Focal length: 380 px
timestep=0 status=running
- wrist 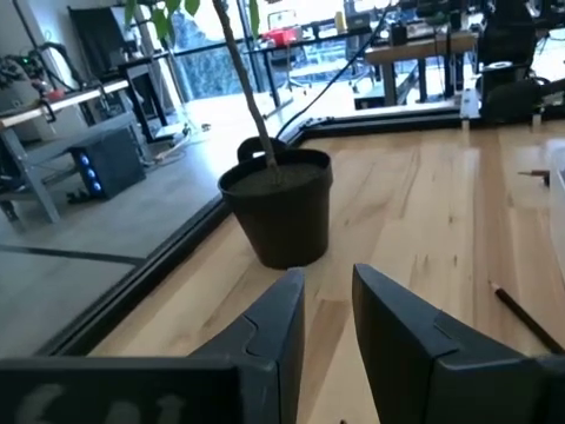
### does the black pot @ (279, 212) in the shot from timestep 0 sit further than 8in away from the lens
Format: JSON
{"result": true}

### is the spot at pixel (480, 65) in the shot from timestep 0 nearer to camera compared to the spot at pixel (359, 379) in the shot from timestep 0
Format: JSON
{"result": false}

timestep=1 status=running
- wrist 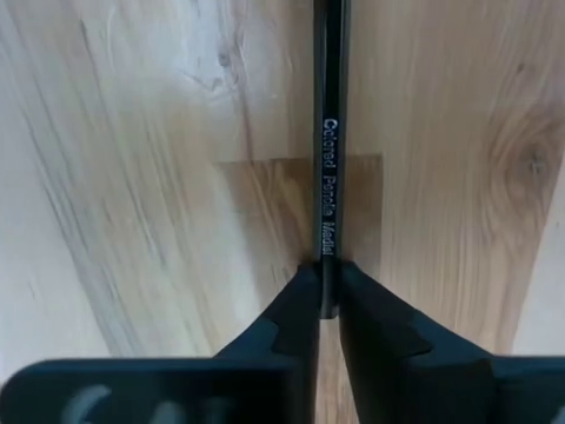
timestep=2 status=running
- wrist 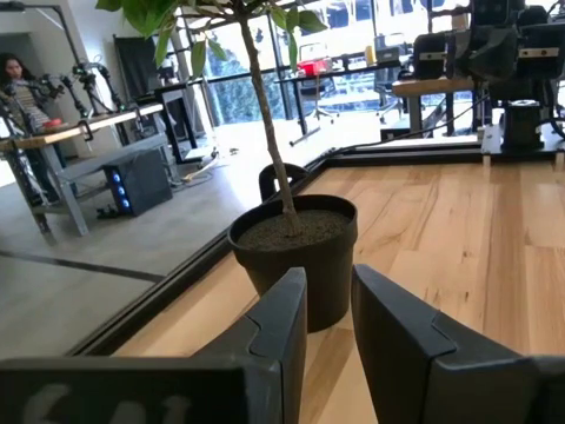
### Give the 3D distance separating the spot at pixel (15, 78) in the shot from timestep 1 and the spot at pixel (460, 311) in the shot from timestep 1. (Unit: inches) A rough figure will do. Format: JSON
{"result_in": 5}

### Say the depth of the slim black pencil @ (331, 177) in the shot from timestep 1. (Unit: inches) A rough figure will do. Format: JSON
{"result_in": 4}

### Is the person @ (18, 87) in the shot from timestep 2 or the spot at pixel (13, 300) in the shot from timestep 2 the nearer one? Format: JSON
{"result": "spot at pixel (13, 300) in the shot from timestep 2"}

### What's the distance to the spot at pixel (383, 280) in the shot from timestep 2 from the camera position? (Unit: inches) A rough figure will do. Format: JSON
{"result_in": 4}

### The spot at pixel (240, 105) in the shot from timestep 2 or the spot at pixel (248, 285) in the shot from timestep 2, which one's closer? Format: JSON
{"result": "spot at pixel (248, 285) in the shot from timestep 2"}

